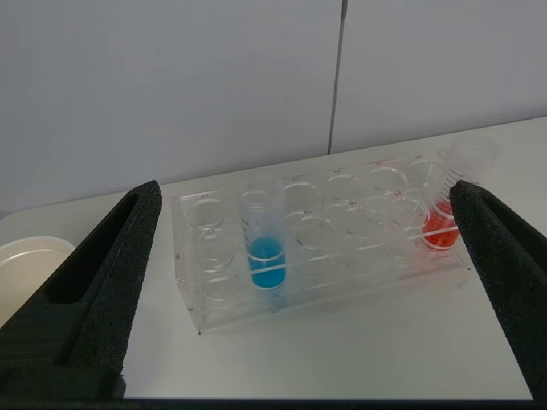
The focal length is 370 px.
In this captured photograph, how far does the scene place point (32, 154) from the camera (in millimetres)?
347

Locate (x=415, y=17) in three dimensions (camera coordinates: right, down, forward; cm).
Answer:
(13.4, -17.6, 34.2)

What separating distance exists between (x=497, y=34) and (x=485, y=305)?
278mm

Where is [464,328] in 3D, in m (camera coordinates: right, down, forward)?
(0.157, 0.101, 0.300)

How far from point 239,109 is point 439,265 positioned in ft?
0.798

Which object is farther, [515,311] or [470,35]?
[470,35]

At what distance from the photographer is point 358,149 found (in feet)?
1.463

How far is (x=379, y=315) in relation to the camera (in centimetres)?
31.0

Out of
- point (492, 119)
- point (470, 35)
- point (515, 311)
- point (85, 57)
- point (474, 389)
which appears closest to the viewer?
point (515, 311)

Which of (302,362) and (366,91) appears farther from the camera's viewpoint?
(366,91)

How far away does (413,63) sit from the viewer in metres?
0.380

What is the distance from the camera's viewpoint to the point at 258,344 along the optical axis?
298 mm

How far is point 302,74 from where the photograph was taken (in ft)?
1.170

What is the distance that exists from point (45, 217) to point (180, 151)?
0.510 ft

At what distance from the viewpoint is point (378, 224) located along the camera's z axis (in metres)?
0.318

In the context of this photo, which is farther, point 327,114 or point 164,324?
point 327,114

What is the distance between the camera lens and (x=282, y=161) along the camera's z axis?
0.433m

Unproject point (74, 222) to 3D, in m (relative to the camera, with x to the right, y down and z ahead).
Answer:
(-0.205, 0.018, 0.378)

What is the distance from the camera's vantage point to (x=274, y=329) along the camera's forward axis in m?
0.305

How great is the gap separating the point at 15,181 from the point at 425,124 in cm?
46.1

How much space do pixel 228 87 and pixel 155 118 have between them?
0.077 metres

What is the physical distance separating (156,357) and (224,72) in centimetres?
25.2

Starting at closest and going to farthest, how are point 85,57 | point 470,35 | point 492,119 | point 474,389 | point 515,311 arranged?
point 515,311 → point 474,389 → point 85,57 → point 470,35 → point 492,119
